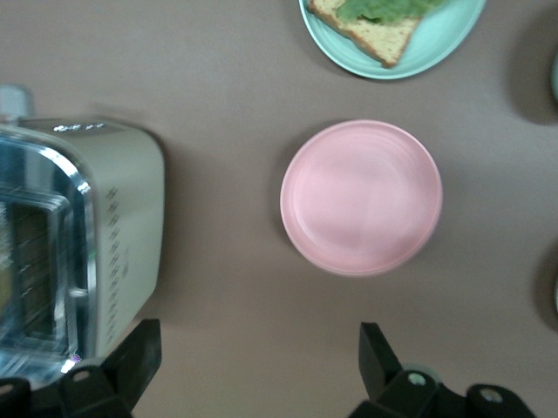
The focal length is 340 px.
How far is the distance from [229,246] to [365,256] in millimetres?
185

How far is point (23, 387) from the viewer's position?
0.099 meters

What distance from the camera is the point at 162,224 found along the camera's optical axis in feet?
1.448

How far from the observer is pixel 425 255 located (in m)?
0.460

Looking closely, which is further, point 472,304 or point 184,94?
point 472,304

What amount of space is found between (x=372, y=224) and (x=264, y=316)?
0.206 metres

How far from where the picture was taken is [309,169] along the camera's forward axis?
1.388ft

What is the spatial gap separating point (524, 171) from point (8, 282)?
1.893 feet

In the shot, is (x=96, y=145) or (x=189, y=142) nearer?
(x=96, y=145)

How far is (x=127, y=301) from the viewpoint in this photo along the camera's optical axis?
37.4cm

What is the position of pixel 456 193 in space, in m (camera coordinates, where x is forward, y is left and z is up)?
(0.433, -0.225, 0.025)

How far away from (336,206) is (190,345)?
308 mm

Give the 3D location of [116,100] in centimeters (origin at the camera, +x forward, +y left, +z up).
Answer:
(41.4, 20.4, 13.9)

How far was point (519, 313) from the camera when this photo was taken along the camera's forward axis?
478mm

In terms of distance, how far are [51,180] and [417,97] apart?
15.20 inches

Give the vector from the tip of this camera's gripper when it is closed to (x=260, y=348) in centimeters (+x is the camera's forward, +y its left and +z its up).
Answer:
(34.8, 2.2, -14.5)

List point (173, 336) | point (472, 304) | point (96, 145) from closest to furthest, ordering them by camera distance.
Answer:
point (96, 145)
point (472, 304)
point (173, 336)

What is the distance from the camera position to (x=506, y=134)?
408mm

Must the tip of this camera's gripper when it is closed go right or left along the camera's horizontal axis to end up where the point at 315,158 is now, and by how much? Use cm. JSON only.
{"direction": "right", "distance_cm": 5.2}

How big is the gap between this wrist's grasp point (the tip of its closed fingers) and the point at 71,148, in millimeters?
225

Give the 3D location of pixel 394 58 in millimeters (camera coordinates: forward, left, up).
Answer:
(371, -125, 171)

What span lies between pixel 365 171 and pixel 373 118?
0.064m

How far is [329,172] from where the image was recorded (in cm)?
42.6

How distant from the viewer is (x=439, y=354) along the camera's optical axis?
50.3cm

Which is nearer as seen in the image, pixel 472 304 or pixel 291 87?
pixel 291 87

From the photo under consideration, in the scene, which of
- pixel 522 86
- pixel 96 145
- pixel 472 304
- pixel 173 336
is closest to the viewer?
pixel 96 145

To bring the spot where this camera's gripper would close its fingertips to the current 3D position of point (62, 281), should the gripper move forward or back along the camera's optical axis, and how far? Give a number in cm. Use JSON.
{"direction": "forward", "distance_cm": 13.2}
